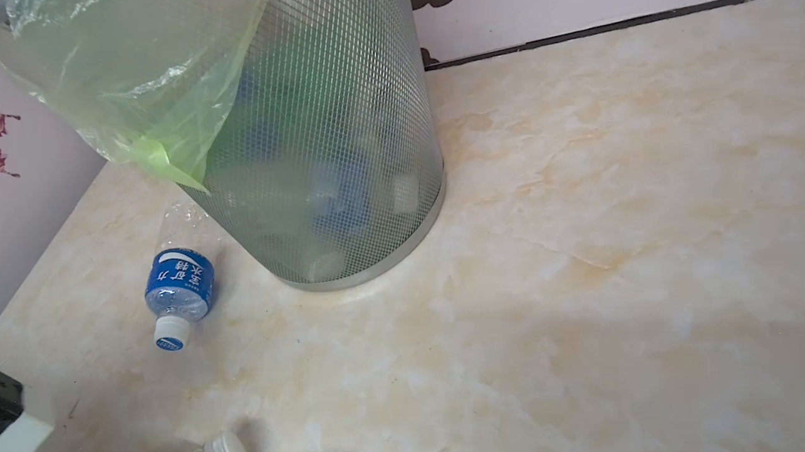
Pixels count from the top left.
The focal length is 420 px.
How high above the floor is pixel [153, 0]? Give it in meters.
0.255
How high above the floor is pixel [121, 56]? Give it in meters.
0.245
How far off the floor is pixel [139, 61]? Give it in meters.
0.239
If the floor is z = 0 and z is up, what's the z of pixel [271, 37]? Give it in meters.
0.214
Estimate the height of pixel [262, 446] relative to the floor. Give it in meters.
0.000
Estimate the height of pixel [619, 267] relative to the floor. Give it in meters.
0.000
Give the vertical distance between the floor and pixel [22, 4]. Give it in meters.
0.277
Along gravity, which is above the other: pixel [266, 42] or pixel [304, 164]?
pixel [266, 42]
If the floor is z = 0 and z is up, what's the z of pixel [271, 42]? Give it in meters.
0.212
